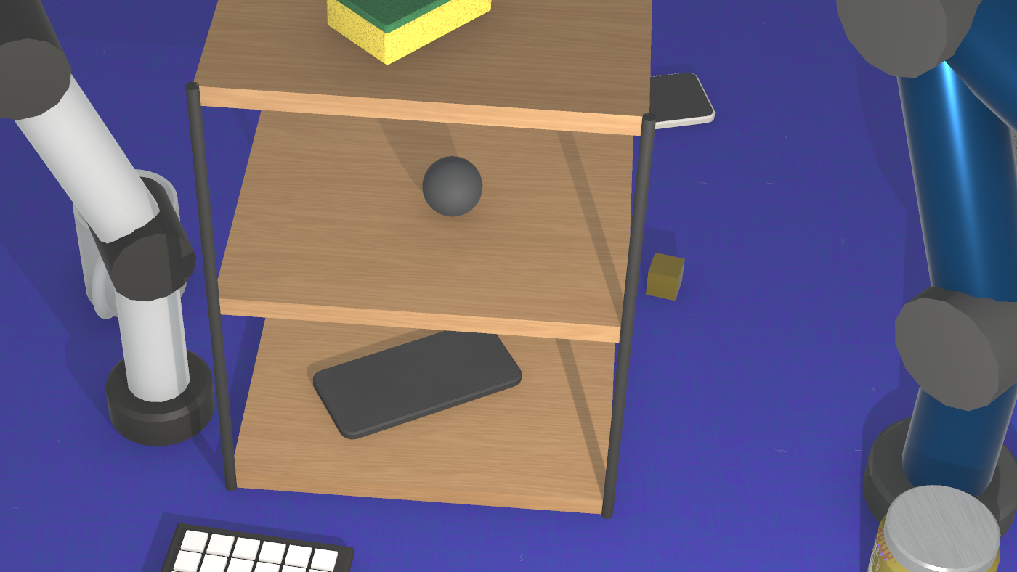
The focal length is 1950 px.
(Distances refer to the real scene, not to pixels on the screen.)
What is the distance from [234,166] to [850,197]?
0.545m

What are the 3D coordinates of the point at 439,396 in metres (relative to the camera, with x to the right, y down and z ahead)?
(-0.053, 0.085, 1.500)

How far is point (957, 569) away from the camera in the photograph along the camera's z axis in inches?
51.19

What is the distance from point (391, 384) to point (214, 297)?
0.230 metres

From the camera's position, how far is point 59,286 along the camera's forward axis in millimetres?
1608

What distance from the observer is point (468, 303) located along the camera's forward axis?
1.327 m

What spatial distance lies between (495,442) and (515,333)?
0.175m

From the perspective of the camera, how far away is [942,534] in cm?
132.1

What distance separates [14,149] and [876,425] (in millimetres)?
791

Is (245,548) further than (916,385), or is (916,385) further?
(916,385)

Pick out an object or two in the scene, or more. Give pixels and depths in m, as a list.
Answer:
- block [665,276]: 1.606 m

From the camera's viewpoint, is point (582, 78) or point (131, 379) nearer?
point (582, 78)

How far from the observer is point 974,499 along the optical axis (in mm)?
1345

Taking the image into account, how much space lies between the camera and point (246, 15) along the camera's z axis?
1.254m

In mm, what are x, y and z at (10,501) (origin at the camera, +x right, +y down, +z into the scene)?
(-368, 159, 1441)

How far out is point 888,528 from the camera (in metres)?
1.325

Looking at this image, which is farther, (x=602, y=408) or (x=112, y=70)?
(x=112, y=70)

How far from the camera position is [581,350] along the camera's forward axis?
1.553 m
